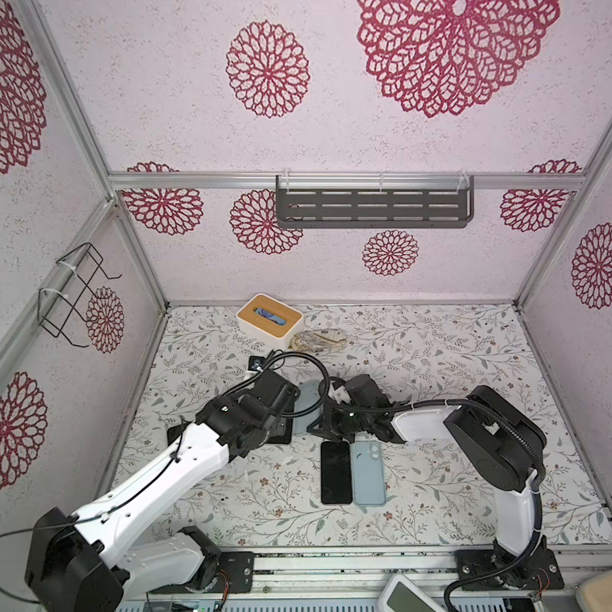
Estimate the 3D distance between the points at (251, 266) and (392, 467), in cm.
70.6
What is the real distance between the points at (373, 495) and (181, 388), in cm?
57.2
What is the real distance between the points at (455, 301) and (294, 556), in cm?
89.8
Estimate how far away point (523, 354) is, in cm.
111.9
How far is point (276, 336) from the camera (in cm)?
107.7
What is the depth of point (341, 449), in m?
0.92
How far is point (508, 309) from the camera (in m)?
1.23
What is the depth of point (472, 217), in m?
0.92
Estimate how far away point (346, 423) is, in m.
0.84
